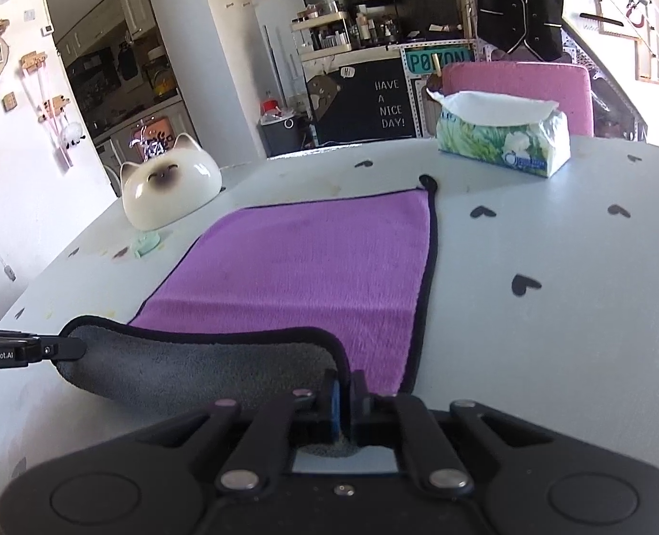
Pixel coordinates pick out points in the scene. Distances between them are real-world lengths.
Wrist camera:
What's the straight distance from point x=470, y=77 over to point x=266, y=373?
1.659 meters
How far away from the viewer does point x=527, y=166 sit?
0.374 meters
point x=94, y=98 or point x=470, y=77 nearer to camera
point x=470, y=77
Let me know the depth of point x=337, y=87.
1.909 meters
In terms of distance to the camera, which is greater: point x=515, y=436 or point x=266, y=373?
point x=266, y=373
